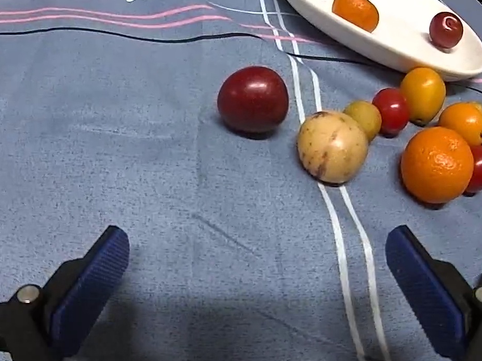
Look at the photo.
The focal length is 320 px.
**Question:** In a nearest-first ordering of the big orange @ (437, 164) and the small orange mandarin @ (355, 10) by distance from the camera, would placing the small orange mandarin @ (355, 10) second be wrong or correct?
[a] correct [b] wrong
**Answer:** a

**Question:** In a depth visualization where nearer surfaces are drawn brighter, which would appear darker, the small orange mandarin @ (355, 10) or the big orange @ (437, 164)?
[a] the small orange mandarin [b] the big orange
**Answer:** a

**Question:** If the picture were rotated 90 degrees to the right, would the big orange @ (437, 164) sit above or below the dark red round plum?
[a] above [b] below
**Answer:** b

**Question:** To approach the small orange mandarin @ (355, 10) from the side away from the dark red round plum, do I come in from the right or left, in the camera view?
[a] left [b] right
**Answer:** b

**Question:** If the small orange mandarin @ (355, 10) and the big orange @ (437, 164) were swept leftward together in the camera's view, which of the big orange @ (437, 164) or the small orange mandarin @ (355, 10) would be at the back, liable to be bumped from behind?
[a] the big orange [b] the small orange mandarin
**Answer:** a

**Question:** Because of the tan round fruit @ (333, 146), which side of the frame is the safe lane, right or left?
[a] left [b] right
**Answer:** a

